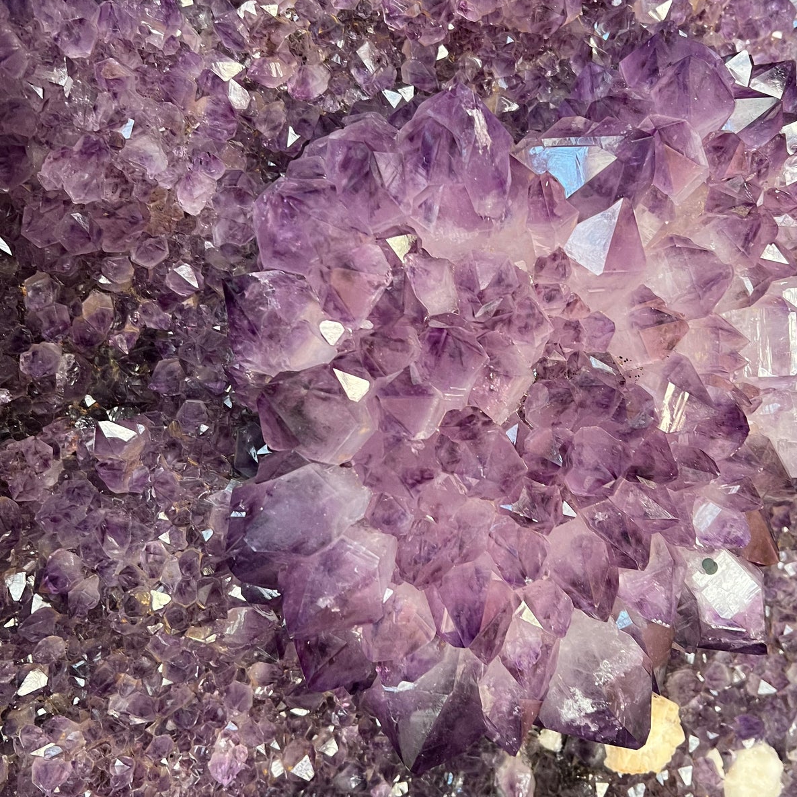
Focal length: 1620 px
**Compare the depth of the tan mineral inclusion located at <654, 742> and the purple amethyst crystal located at <534, 393>; which is closer to the camera?
[1] the tan mineral inclusion [2] the purple amethyst crystal**
[2]

